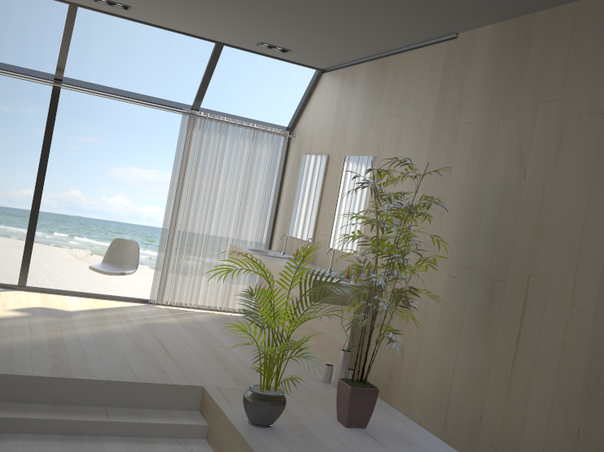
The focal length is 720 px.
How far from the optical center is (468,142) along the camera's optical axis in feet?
15.8

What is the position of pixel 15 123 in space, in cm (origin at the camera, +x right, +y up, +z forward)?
(-646, 231, 1662)

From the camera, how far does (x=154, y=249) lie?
1776 centimetres

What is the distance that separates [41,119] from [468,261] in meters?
14.3

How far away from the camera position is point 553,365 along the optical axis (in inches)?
148

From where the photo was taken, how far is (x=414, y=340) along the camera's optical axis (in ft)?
16.7

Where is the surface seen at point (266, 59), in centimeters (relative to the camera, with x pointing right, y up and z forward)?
(-87, 413, 1788)

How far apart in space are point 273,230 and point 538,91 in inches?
173

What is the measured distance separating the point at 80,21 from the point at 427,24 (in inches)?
539

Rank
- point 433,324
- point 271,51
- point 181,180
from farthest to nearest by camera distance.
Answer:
1. point 181,180
2. point 271,51
3. point 433,324

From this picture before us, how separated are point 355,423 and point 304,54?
3753mm

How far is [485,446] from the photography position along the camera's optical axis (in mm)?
4186

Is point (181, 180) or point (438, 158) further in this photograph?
point (181, 180)

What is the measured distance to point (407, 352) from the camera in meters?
5.14

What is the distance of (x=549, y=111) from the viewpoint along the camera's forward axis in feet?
13.4

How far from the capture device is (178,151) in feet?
25.0

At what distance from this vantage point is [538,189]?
409 centimetres

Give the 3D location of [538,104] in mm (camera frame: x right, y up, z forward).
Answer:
(1404, 723, 4201)

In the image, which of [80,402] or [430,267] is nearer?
[80,402]

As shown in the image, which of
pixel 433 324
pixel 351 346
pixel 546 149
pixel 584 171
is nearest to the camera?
pixel 584 171

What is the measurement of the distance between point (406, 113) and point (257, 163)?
2.60 m

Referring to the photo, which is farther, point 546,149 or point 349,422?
point 349,422

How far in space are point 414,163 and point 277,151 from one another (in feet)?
9.12
